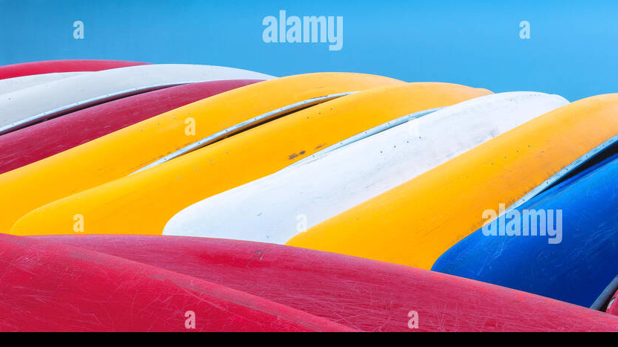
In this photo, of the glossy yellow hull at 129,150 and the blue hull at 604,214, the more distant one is the glossy yellow hull.
